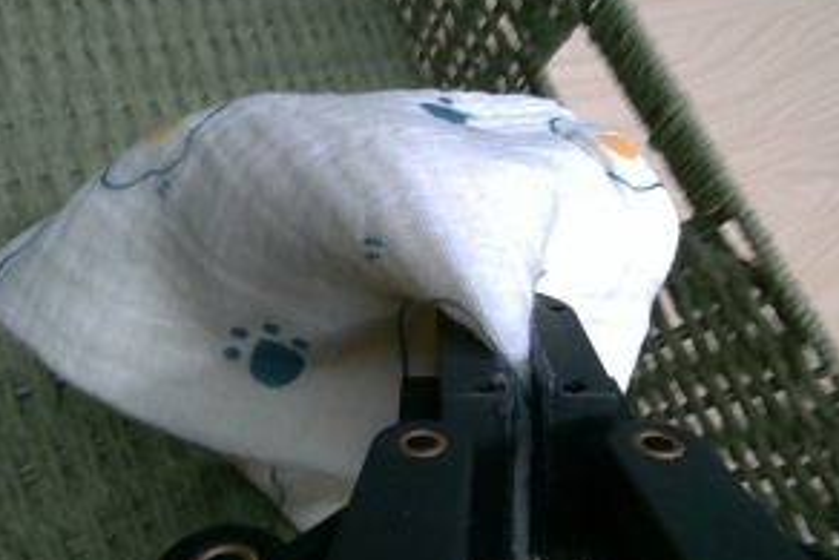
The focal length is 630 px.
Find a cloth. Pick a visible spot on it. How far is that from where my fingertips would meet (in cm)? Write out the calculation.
Where the fingertips would meet: pixel (498, 346), depth: about 11.4 cm
Cloth: pixel (222, 288), depth: about 12.0 cm
Ahead = object depth - fingertip depth = 12.0 - 11.4 = 0.6 cm
Right of the fingertips: about -5.2 cm
Down from the fingertips: about -1.1 cm
Straight-line distance = sqrt(ahead^2 + right^2 + down^2) = sqrt(0.6^2 + (-5.2)^2 + (-1.1)^2) = 5.3 cm
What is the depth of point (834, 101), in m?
0.48
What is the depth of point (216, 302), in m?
0.12
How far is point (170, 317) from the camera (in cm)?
12.5
